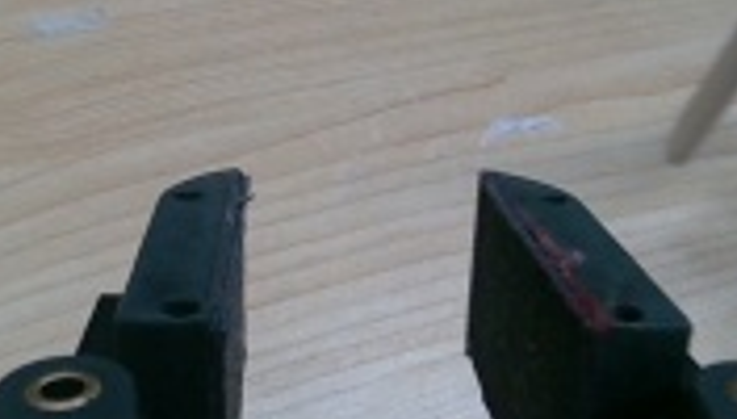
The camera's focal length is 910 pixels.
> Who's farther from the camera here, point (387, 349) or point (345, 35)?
point (345, 35)
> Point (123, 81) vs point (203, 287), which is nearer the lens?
point (203, 287)
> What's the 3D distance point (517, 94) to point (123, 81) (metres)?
0.107
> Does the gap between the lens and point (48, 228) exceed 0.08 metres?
Yes
